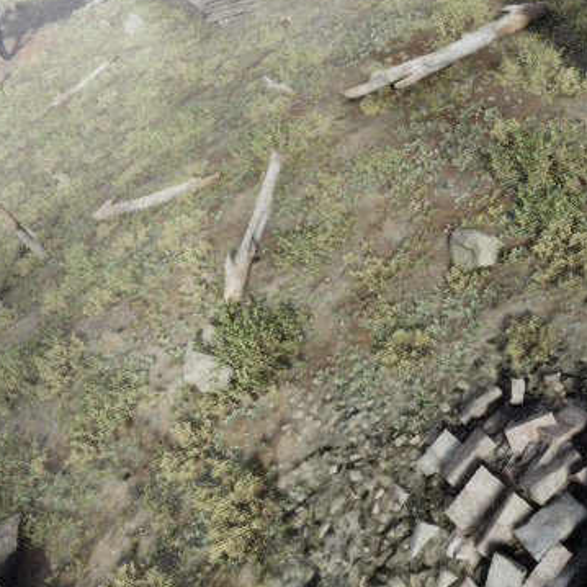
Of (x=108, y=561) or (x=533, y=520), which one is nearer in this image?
(x=533, y=520)

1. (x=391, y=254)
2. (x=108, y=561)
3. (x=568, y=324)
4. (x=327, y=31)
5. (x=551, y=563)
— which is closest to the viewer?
(x=551, y=563)

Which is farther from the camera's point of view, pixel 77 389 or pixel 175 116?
pixel 175 116

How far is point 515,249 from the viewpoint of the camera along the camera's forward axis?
8.67 meters

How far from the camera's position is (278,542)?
771 centimetres

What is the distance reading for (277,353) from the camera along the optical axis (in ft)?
31.4

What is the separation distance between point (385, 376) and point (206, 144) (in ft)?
32.5

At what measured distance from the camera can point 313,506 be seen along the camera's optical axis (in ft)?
25.6

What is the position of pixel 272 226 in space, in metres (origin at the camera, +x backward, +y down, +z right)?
(-12.05, -1.57, -0.41)

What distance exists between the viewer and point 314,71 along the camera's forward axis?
49.0 ft

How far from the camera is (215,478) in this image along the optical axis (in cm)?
906

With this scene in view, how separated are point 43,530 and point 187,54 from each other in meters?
19.1

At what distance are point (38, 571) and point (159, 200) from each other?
837 cm

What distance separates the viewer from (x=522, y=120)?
10.4 metres

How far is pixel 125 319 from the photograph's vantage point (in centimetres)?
1226

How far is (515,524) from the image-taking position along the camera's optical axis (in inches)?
227

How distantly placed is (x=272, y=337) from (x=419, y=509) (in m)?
3.93

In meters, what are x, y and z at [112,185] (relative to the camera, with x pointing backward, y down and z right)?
(-17.29, -3.49, -5.51)

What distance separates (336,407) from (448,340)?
6.88 feet

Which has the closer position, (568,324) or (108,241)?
(568,324)

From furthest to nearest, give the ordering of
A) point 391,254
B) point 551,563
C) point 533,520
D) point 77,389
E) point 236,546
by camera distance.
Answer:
point 77,389 → point 391,254 → point 236,546 → point 533,520 → point 551,563

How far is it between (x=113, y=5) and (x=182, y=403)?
31.7m

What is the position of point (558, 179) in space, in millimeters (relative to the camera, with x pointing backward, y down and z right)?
(-9227, -2195, 5125)
